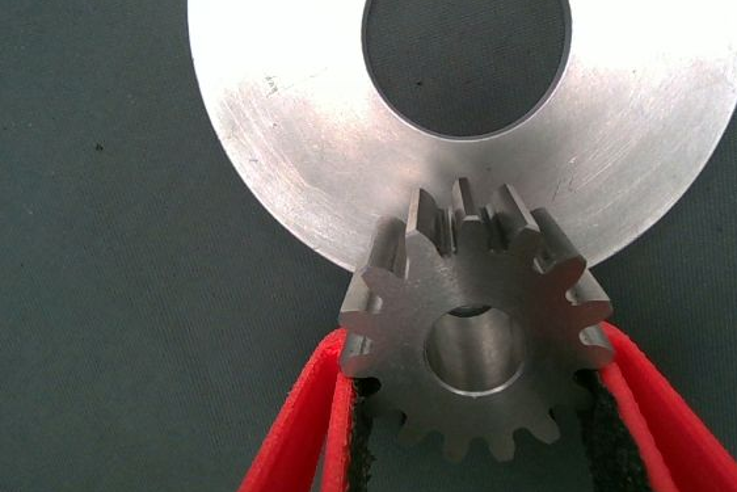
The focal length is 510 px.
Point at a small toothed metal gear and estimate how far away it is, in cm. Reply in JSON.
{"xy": [424, 320], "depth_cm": 7.4}
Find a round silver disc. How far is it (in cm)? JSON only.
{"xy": [631, 118], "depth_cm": 13.0}
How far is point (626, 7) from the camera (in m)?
0.123
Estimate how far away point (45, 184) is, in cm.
14.7
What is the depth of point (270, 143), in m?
0.136
